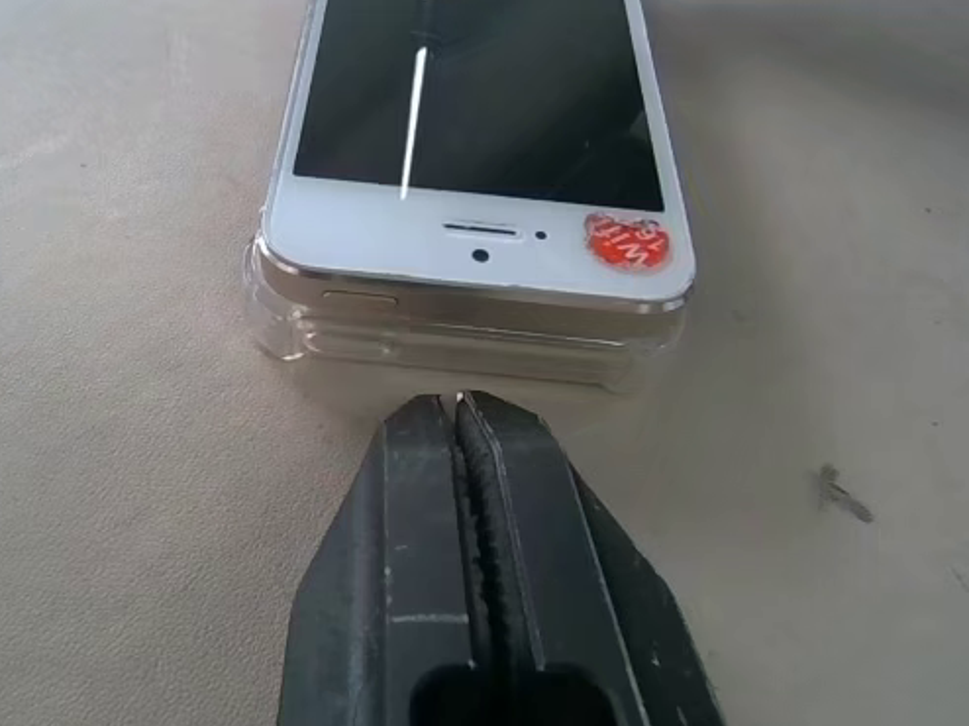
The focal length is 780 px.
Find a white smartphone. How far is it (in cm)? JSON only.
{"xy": [477, 146], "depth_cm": 11.2}
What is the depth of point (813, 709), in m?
0.084
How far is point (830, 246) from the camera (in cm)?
12.5
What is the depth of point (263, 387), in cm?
10.5
